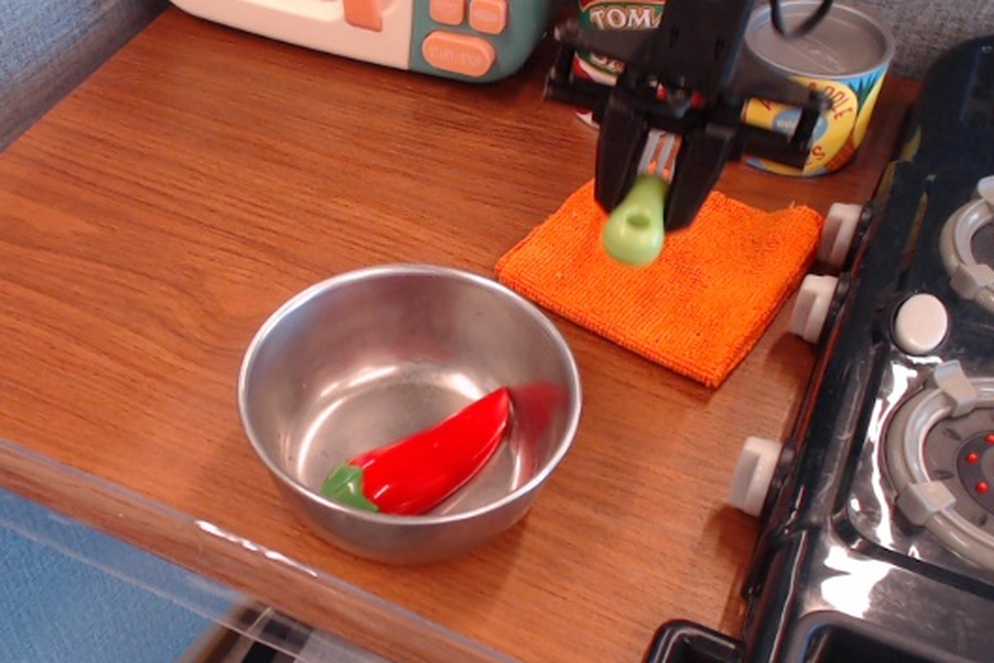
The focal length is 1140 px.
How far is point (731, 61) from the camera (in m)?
0.407
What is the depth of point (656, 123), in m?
0.438
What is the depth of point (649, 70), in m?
0.420
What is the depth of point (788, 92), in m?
0.413
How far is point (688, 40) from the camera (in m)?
0.407
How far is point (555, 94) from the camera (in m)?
0.448
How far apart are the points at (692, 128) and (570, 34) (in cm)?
5.9
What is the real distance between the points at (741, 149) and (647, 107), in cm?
3.8
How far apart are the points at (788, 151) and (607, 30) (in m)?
0.081
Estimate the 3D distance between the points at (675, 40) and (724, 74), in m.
0.021
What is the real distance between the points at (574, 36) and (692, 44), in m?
0.045
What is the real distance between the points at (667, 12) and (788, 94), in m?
0.054
